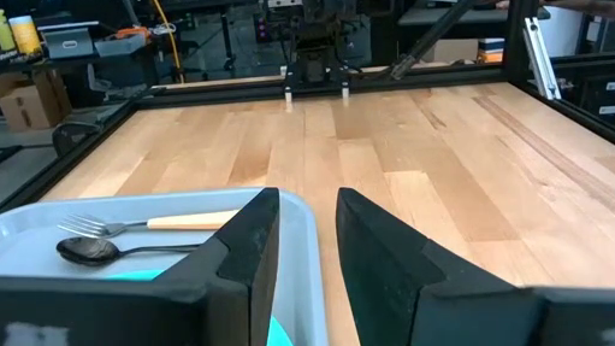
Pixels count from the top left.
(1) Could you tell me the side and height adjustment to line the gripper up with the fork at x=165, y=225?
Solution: 0.124 m to the left; 0.176 m down
